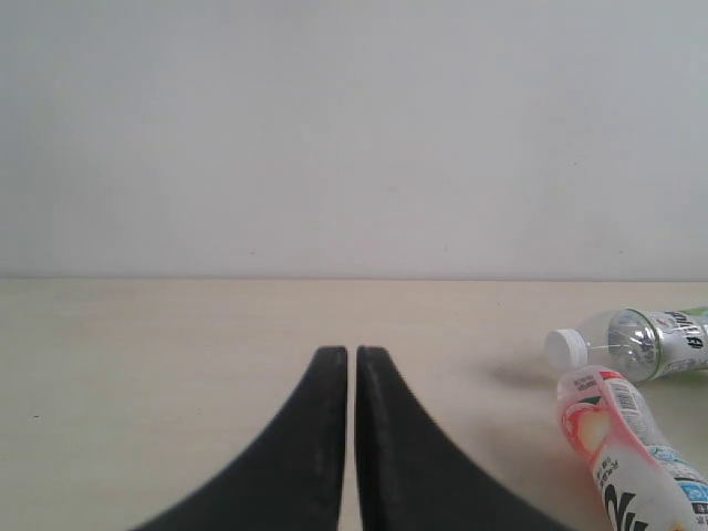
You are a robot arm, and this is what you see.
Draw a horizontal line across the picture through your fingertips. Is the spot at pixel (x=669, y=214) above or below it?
above

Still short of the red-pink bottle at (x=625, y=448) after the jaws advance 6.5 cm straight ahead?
yes

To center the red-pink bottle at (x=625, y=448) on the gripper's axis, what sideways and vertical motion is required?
right by 15.5 cm, then down by 15.0 cm

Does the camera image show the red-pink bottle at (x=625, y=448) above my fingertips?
no

